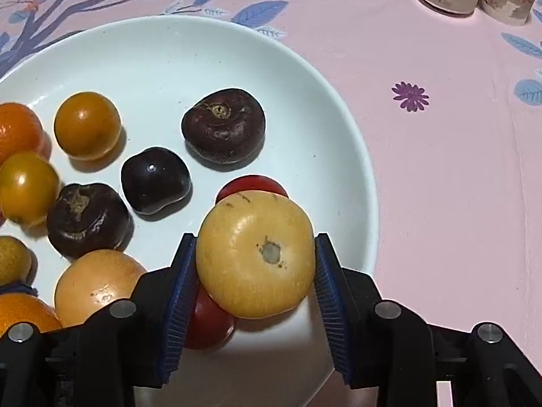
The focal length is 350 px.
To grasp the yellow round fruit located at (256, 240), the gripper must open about four centimetres.
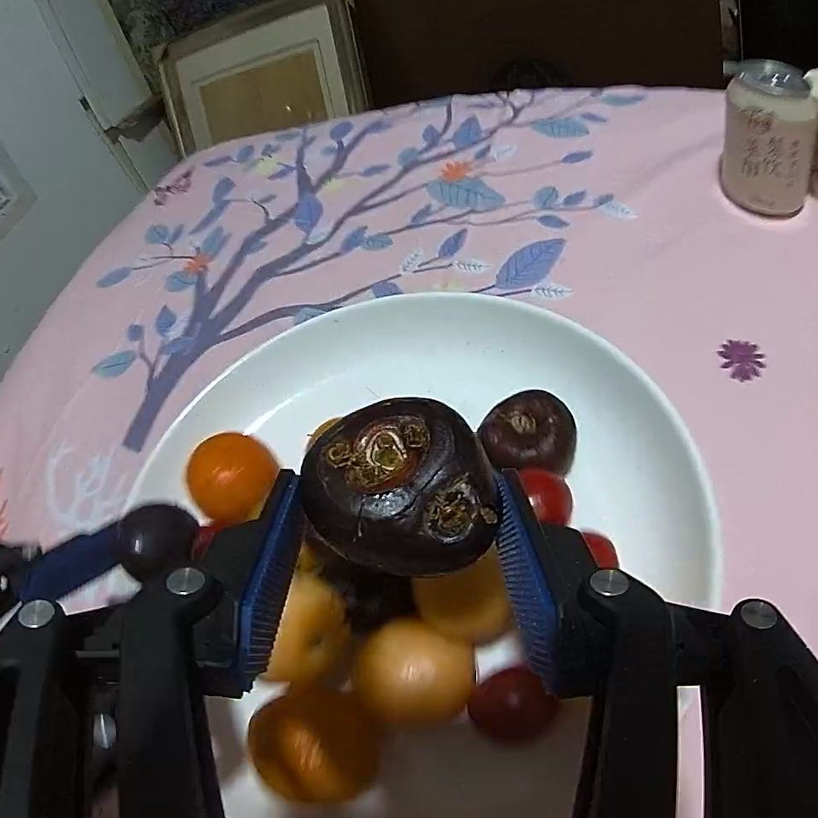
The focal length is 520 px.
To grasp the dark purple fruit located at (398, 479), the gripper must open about four centimetres.
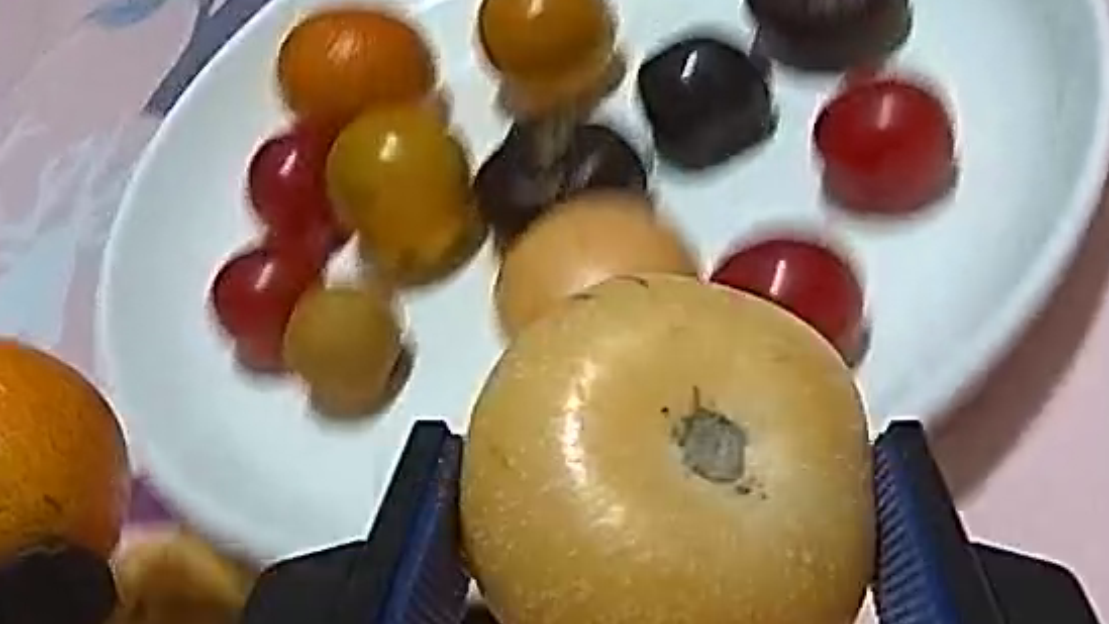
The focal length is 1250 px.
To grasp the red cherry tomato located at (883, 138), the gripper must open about three centimetres.
